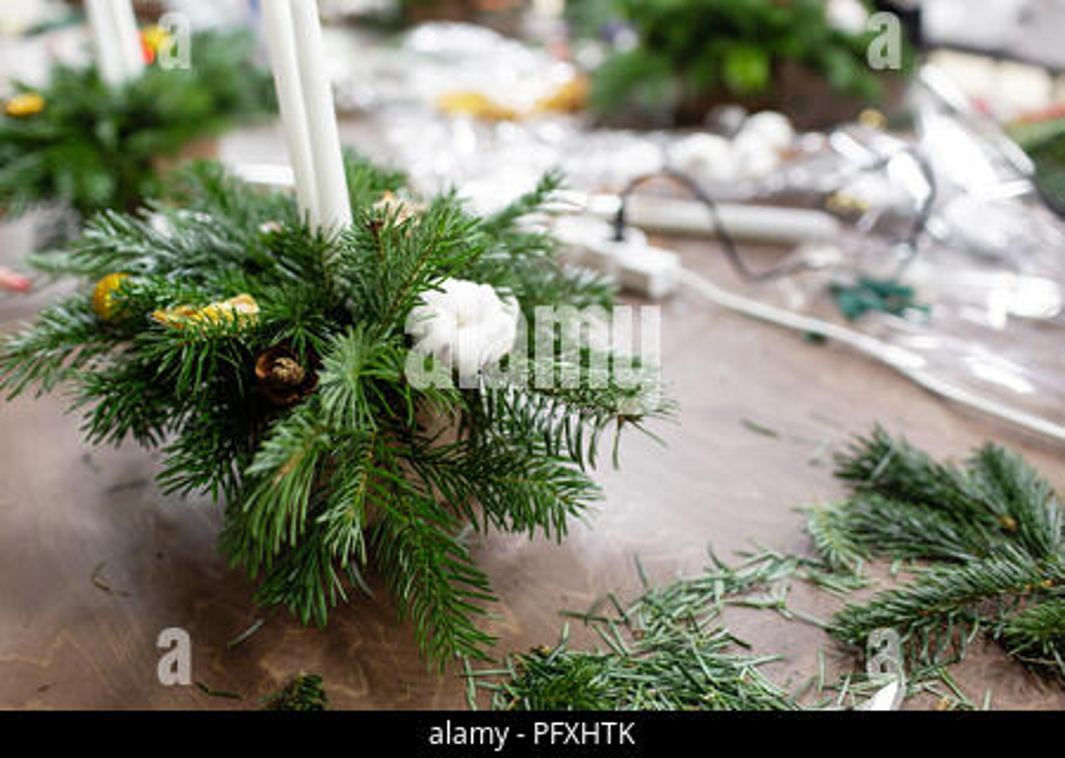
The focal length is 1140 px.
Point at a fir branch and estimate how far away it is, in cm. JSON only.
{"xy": [431, 574], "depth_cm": 49.5}
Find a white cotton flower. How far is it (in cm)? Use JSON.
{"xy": [465, 325], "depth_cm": 51.3}
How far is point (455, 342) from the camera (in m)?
0.51
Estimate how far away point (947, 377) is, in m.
0.74
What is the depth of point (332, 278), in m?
0.54
